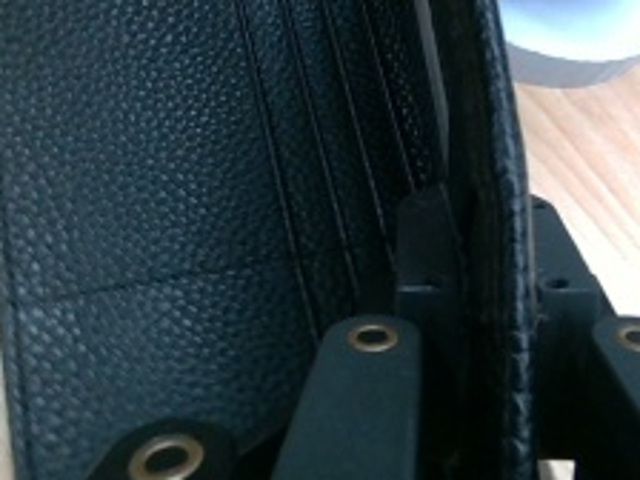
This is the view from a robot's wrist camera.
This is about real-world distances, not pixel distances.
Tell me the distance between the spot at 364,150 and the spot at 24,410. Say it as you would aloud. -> eight centimetres
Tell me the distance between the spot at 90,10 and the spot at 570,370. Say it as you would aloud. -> eleven centimetres
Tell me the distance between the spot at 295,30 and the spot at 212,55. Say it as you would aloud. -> two centimetres
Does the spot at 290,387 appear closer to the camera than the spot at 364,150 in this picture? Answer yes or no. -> yes
